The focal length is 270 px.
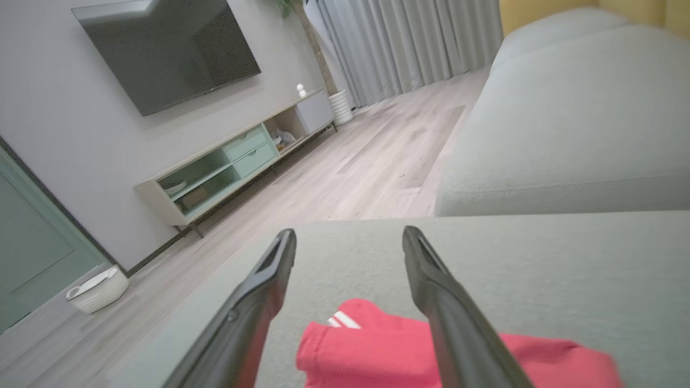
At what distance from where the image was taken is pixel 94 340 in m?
1.264

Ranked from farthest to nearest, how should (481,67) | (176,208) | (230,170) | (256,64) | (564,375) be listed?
(481,67) > (256,64) > (230,170) > (176,208) > (564,375)

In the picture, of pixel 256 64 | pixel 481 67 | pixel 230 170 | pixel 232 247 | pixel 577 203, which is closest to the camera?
pixel 577 203

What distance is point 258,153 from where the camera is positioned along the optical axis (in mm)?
2239

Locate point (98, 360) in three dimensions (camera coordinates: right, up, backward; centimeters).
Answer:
(-107.5, -63.3, -110.4)

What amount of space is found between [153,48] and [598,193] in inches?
99.65

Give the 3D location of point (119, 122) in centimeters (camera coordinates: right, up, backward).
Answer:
(-153.0, 63.0, -174.6)

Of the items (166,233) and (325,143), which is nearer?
(166,233)

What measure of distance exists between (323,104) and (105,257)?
2.303 meters

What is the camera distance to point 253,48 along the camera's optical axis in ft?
8.473

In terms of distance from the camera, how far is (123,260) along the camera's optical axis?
175.3cm

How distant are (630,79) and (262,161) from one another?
7.210ft

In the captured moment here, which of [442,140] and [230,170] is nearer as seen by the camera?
[442,140]

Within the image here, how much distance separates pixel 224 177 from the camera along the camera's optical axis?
2.173 metres

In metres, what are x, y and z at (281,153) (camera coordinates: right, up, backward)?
(-0.597, 0.578, -2.460)

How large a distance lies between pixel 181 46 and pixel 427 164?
205.1cm

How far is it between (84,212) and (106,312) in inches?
25.17

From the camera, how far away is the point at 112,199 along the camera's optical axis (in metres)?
1.711

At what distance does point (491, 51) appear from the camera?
9.223 feet

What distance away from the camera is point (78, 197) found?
1579 mm

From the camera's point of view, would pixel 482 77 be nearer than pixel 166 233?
No

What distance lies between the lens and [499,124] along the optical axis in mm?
586

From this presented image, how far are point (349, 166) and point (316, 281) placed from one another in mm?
1604
